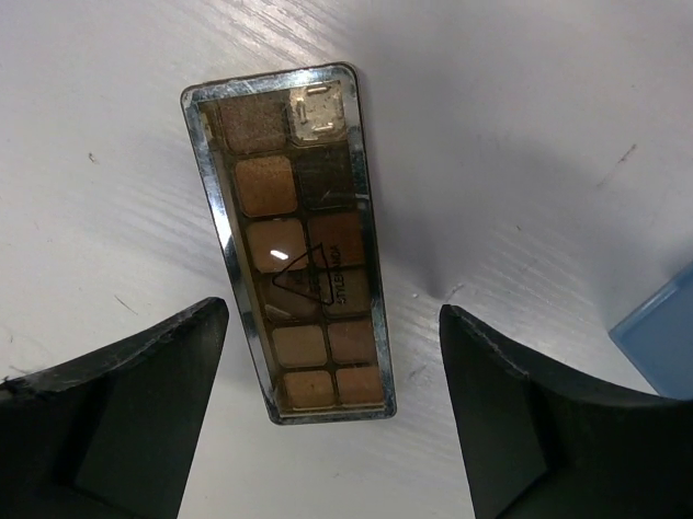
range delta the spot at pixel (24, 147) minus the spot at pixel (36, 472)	8.2cm
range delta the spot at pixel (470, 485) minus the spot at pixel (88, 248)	-4.8cm
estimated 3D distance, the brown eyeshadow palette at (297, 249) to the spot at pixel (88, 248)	8.0cm
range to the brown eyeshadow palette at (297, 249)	14.8cm
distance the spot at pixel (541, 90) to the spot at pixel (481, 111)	1.8cm
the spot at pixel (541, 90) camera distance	12.8cm
